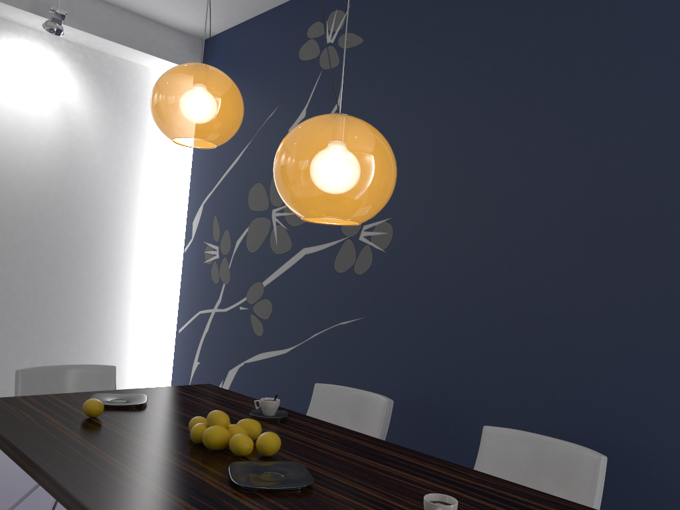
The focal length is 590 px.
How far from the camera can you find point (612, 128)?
2663 millimetres

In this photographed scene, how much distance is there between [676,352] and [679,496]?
1.86 feet

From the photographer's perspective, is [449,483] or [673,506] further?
[673,506]

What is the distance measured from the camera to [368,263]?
3665 millimetres

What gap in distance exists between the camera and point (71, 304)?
494 cm

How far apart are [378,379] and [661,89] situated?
6.90 ft

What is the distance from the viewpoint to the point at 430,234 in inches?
132

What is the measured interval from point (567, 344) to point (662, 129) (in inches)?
40.3

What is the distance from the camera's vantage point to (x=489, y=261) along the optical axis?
3.05m

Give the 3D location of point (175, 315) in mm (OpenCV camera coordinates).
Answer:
(-1565, 572, 5606)

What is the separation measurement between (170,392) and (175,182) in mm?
3195

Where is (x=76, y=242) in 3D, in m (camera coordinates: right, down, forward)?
(-2.22, -0.10, 4.96)

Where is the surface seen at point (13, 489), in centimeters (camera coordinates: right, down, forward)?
(-193, 138, 348)

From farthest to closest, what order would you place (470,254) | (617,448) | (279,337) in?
(279,337) → (470,254) → (617,448)

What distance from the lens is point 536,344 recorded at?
9.27 feet

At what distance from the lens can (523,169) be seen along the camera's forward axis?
2964mm

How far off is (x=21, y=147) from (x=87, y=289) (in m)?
1.25

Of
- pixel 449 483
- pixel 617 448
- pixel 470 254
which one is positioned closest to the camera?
pixel 449 483

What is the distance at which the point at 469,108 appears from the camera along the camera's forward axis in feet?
10.6

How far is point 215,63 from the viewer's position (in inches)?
206

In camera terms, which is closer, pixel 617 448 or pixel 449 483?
pixel 449 483

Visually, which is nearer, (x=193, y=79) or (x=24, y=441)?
(x=24, y=441)

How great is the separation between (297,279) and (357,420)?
134 centimetres
